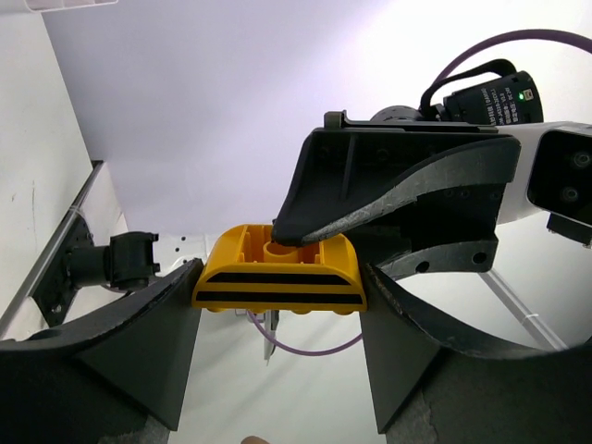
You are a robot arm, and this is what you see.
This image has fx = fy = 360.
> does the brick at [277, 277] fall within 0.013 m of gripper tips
No.
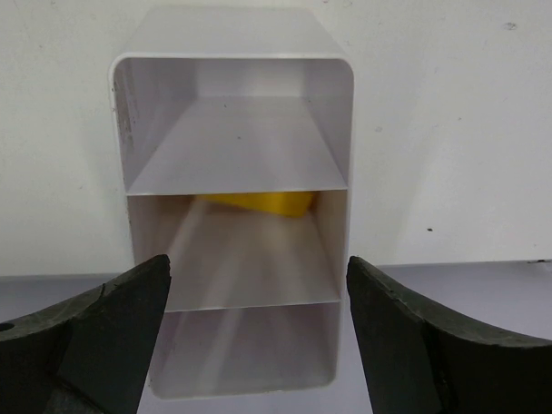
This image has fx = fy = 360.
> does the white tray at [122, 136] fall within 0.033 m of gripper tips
No.
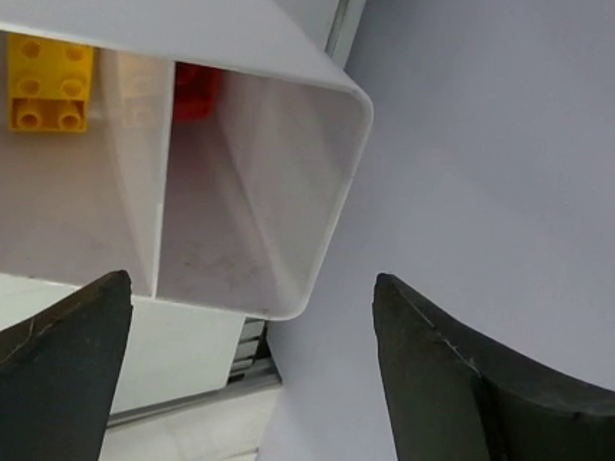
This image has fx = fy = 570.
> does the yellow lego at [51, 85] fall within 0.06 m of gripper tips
No.
